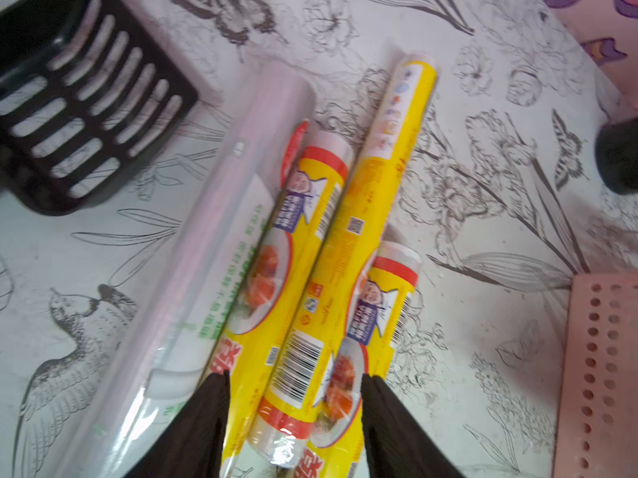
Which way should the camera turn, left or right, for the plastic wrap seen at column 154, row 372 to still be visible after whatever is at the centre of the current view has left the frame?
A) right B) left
B

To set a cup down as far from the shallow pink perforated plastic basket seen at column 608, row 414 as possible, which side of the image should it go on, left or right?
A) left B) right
A

